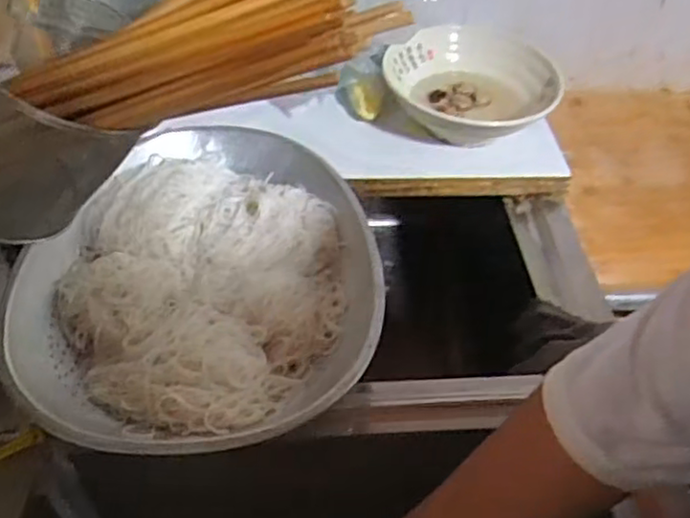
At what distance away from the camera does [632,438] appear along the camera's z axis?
0.38m

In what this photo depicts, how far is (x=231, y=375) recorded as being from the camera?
1.750 feet

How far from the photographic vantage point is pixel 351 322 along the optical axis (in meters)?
0.59

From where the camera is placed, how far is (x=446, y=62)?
32.24 inches

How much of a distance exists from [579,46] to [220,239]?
602 mm

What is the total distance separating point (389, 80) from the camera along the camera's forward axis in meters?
0.79

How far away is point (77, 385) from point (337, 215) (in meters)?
0.28

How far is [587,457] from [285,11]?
0.992 ft

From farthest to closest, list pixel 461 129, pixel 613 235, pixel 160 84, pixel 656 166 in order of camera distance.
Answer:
pixel 656 166 → pixel 613 235 → pixel 461 129 → pixel 160 84

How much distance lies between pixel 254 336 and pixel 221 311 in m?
0.04

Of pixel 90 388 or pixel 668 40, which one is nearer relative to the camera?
pixel 90 388

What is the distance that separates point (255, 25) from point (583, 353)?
0.27m

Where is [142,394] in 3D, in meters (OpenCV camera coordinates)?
(-0.155, 0.103, 0.526)

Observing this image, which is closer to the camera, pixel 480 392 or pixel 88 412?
pixel 88 412

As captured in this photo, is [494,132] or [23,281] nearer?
[23,281]

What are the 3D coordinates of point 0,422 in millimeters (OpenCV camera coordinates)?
(-272, 129, 545)

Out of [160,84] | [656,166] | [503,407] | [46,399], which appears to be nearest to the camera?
[160,84]

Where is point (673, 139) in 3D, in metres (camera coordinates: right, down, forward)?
(0.465, -0.169, 0.968)

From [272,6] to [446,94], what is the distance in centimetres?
45.6

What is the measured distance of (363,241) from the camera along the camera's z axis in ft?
2.14

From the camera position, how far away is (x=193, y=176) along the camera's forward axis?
693mm

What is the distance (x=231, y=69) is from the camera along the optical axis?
14.86 inches

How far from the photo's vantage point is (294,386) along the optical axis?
1.843ft
